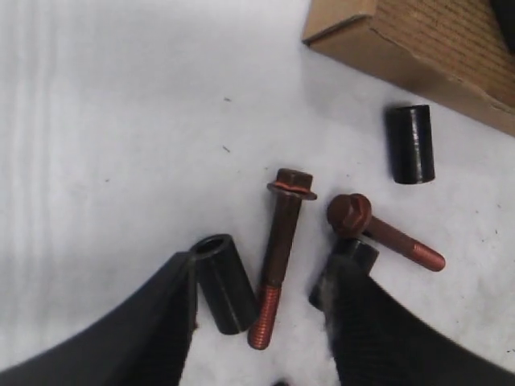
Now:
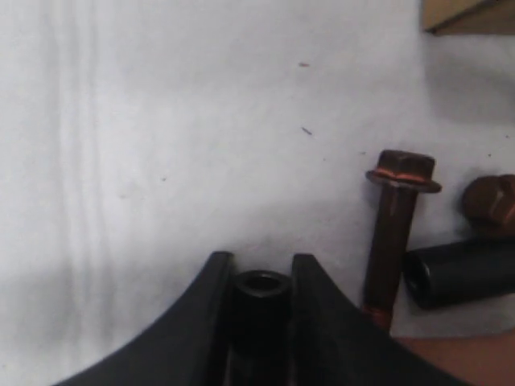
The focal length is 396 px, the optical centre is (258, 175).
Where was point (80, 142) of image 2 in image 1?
[34, 145]
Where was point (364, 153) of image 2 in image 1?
[266, 168]
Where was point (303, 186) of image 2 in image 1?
[221, 192]
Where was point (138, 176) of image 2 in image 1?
[84, 177]
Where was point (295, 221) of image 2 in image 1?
[213, 219]
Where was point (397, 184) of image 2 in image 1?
[288, 193]
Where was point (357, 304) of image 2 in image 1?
[255, 284]
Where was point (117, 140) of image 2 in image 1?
[68, 146]
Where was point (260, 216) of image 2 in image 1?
[185, 215]
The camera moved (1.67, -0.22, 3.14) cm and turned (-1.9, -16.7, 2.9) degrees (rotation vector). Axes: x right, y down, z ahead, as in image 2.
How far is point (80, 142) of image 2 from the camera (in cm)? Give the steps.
Match in image 1: (34, 145)
Lens distortion: small
Without the rotation = (34, 145) rotated by (1.9, 16.7, -2.9) degrees = (166, 143)
Disparity in x = 166 - 80 = 86 px
Pixels from centre = 166 - 258 = -92 px
Depth = (focal length × move right - pixels from centre × move ahead) / disparity = (396 × 1.67 - (-92) × 3.14) / 86 = (661.32 - (-288.88)) / 86 = 950.2 / 86 = 11.0 cm
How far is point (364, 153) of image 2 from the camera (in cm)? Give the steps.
Match in image 1: (266, 168)
Lens distortion: small
Without the rotation = (266, 168) rotated by (1.9, 16.7, -2.9) degrees = (385, 151)
Disparity in x = 385 - 364 = 21 px
Pixels from centre = 385 - 258 = 127 px
Depth = (focal length × move right - pixels from centre × move ahead) / disparity = (396 × 1.67 - 127 × 3.14) / 21 = (661.32 - 398.78) / 21 = 262.54 / 21 = 12.5 cm
